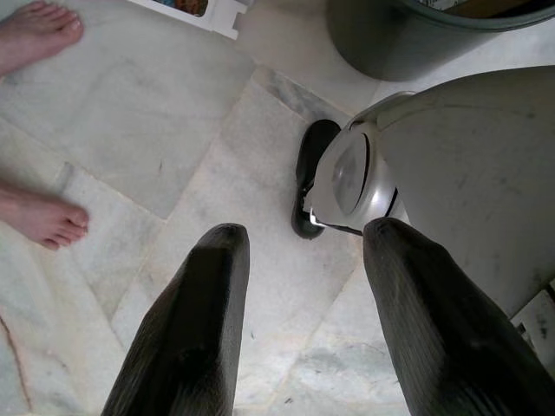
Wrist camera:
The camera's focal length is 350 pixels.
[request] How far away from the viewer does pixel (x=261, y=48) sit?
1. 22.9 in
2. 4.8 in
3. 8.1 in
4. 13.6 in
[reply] 1
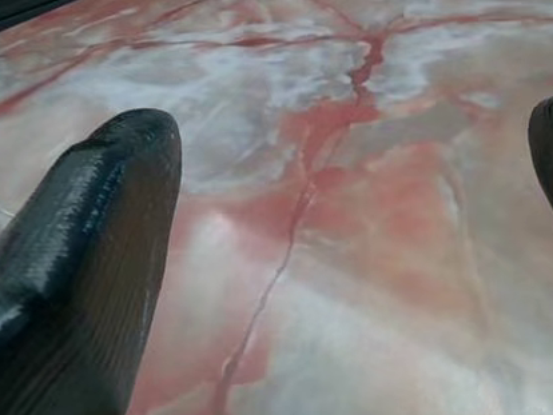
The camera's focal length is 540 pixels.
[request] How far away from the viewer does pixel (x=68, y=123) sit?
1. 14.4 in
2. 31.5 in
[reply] 1
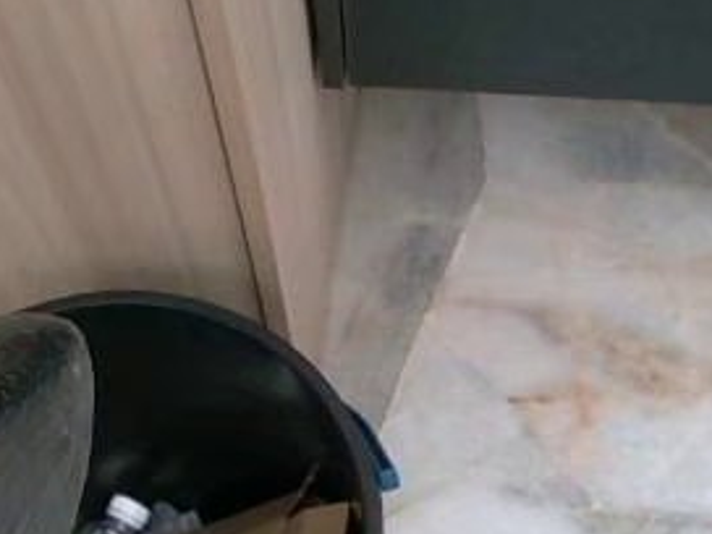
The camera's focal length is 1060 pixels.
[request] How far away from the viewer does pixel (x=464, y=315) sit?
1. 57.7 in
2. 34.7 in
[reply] 2
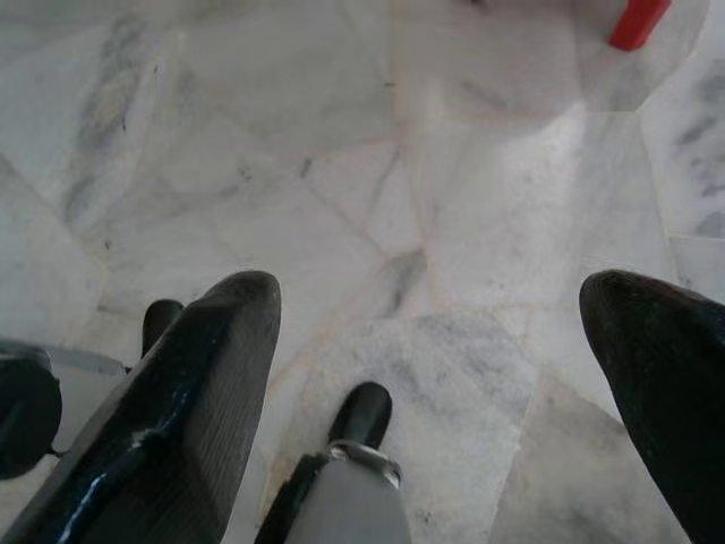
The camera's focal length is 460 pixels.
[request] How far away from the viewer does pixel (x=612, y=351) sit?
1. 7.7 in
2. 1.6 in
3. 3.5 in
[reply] 3
